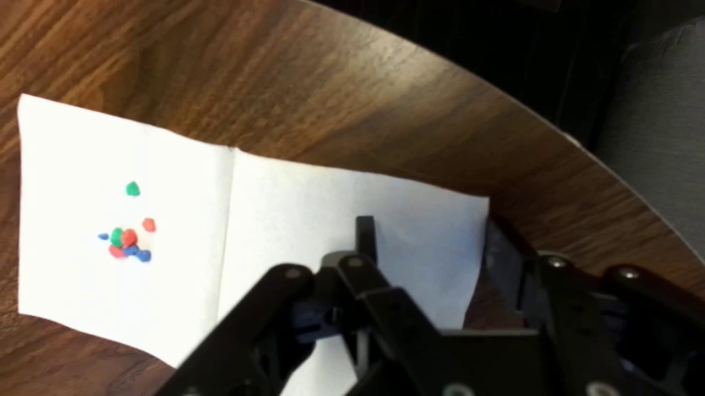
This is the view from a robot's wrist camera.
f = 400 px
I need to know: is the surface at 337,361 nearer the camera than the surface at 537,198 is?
no
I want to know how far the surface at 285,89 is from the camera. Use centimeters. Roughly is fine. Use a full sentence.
The distance from the camera to the surface at 285,89 comes out to 17 cm.
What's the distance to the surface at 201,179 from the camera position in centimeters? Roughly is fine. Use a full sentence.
The distance from the camera to the surface at 201,179 comes out to 19 cm.
